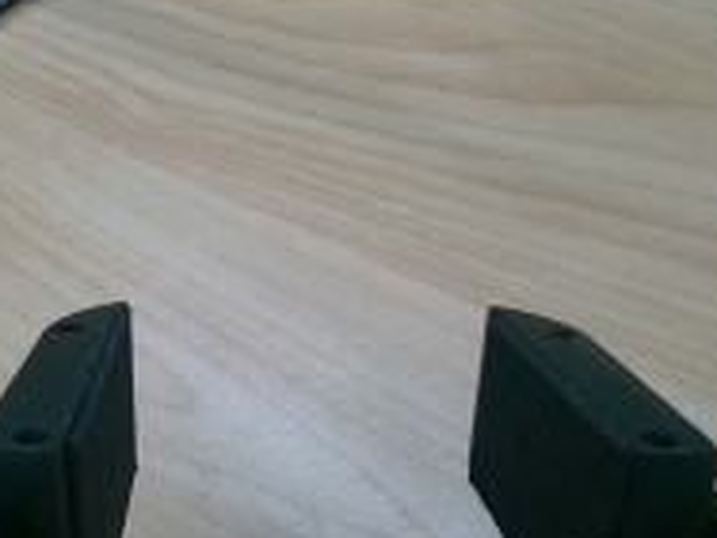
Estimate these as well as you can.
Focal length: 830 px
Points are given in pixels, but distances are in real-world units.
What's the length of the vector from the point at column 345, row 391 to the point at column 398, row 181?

approximately 2.2 in

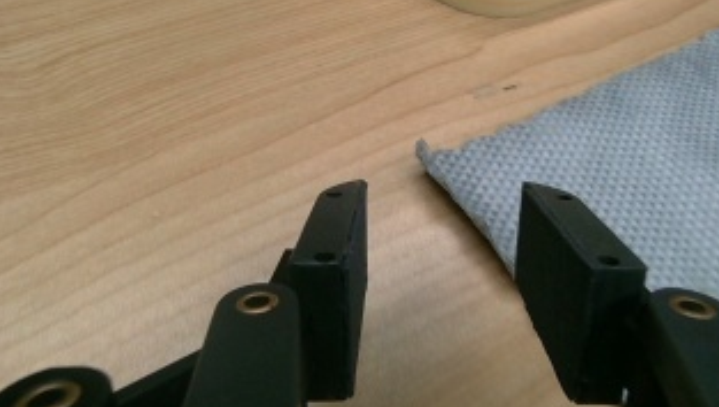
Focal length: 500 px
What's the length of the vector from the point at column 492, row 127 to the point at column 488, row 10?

approximately 2.2 in

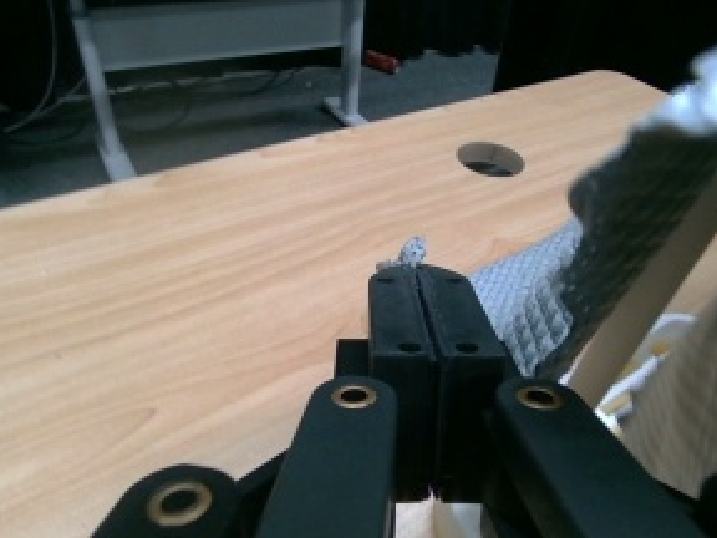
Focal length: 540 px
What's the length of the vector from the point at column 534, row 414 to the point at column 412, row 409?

approximately 0.8 in

